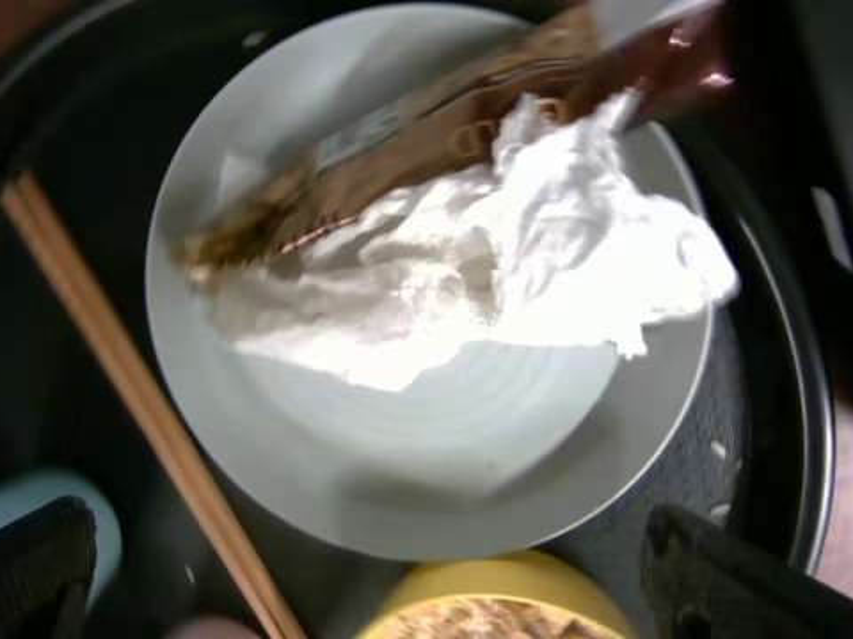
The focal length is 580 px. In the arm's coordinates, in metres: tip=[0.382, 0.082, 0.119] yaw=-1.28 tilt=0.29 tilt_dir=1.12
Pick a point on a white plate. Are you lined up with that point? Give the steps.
White plate: pixel (418, 473)
Going straight down, the gripper lands at: (437, 337)
Gap right in the image ~ -0.005 m
Gap up in the image ~ -0.053 m
Image right, in the arm's axes = (cos(yaw), sin(yaw)) = (cos(-1.28), sin(-1.28)) = (0.287, -0.958)
Image up, in the arm's axes = (-sin(yaw), cos(yaw)) = (0.958, 0.287)
Move = gap right * image right + gap up * image up = -0.005 * (0.287, -0.958) + (-0.053) * (0.958, 0.287) = (-0.052, -0.010) m
New position = tip + move = (0.382, 0.082) + (-0.052, -0.010) = (0.330, 0.072) m
Length of the move = sqrt((-0.052)**2 + (-0.010)**2) = 0.053 m
Lined up (within 0.02 m)? 0.053 >= 0.02, so no
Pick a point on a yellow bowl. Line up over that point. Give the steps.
Yellow bowl: pixel (530, 577)
Going straight down, the gripper lands at: (437, 337)
Gap right in the image ~ 0.037 m
Gap up in the image ~ -0.077 m
Image right, in the arm's axes = (cos(yaw), sin(yaw)) = (cos(-1.28), sin(-1.28)) = (0.287, -0.958)
Image up, in the arm's axes = (-sin(yaw), cos(yaw)) = (0.958, 0.287)
Move = gap right * image right + gap up * image up = 0.037 * (0.287, -0.958) + (-0.077) * (0.958, 0.287) = (-0.063, -0.058) m
New position = tip + move = (0.382, 0.082) + (-0.063, -0.058) = (0.319, 0.024) m
Length of the move = sqrt((-0.063)**2 + (-0.058)**2) = 0.086 m
Lined up before the move (within 0.02 m)? 0.086 >= 0.02, so no
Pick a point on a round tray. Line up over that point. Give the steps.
Round tray: pixel (82, 109)
Going straight down, the gripper lands at: (437, 337)
Gap right in the image ~ -0.137 m
Gap up in the image ~ 0.083 m
Image right, in the arm's axes = (cos(yaw), sin(yaw)) = (cos(-1.28), sin(-1.28)) = (0.287, -0.958)
Image up, in the arm's axes = (-sin(yaw), cos(yaw)) = (0.958, 0.287)
Move = gap right * image right + gap up * image up = -0.137 * (0.287, -0.958) + 0.083 * (0.958, 0.287) = (0.040, 0.155) m
New position = tip + move = (0.382, 0.082) + (0.040, 0.155) = (0.422, 0.237) m
Length of the move = sqrt(0.040**2 + 0.155**2) = 0.160 m
Lined up before the move (within 0.02 m)? 0.160 >= 0.02, so no
